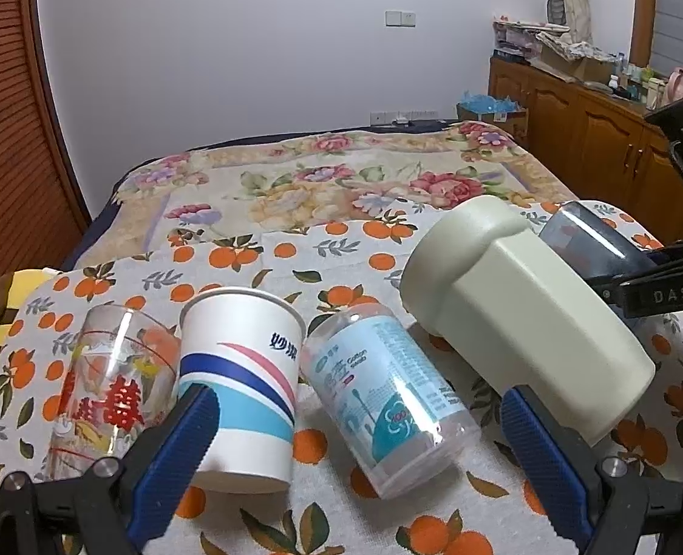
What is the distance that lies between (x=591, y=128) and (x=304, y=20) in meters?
1.49

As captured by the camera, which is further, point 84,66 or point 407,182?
point 84,66

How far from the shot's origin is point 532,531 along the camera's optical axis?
0.442 ft

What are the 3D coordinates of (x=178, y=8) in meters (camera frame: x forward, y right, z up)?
(1.389, -0.848, 1.361)

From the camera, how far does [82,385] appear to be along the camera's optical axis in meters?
0.14

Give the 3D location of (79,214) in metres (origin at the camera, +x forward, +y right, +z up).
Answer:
(0.992, -0.862, 0.211)

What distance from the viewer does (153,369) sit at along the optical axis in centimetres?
16.9

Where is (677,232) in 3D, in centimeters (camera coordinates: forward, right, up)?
(93.7, 121.9, 17.3)

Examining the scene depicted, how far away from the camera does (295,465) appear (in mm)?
174

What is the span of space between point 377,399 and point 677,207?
4.783 ft

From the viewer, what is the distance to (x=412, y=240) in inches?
12.56

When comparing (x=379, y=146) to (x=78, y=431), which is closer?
(x=78, y=431)

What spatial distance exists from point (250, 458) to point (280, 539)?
5.4 centimetres

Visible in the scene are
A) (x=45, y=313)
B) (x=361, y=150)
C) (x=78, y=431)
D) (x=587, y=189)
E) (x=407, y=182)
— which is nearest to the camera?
(x=78, y=431)

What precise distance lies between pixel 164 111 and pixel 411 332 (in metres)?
2.04

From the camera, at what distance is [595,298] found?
15.4cm

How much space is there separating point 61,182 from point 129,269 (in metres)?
0.93

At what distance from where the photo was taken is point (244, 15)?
1.51m

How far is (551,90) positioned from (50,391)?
2.04 m

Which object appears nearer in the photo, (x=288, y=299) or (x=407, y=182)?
(x=288, y=299)

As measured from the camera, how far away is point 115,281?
11.40 inches

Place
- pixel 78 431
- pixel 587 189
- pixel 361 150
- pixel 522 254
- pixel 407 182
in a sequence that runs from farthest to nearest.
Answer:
1. pixel 587 189
2. pixel 361 150
3. pixel 407 182
4. pixel 522 254
5. pixel 78 431

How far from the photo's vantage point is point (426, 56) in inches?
72.41
